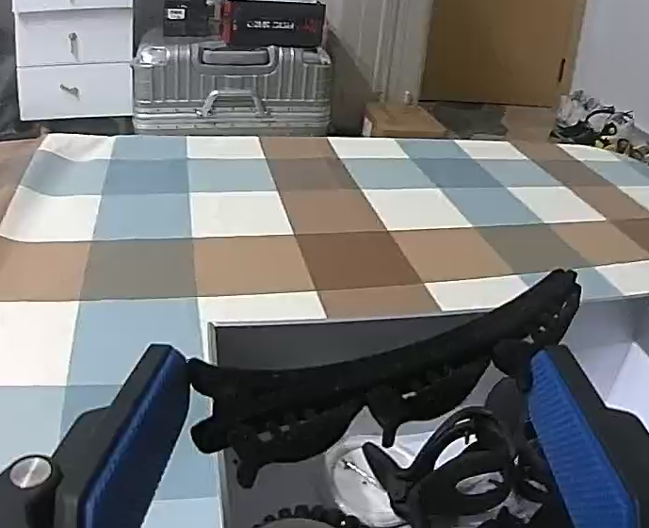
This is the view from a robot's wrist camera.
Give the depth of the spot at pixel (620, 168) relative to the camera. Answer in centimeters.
Roughly 54.7 cm.

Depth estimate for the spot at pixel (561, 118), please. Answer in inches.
I'd estimate 80.9 in.

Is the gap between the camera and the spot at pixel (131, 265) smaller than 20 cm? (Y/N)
N.

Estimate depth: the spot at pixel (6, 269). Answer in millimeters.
The spot at pixel (6, 269) sits about 298 mm away.

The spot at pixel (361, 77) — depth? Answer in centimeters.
That's 155.2 cm.

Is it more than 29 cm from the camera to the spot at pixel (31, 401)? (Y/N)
N.

